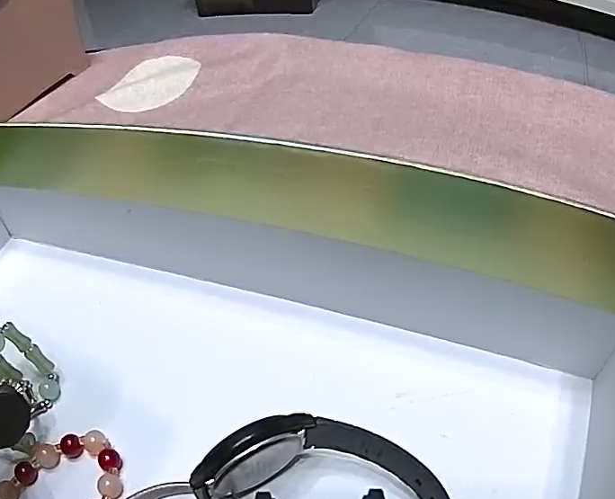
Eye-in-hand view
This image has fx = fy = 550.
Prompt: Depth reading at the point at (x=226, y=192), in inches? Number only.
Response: 7.0

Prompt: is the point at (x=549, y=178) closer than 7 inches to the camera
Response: no

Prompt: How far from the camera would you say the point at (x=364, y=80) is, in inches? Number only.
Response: 12.8

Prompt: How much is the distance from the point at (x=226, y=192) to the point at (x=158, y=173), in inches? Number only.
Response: 1.0

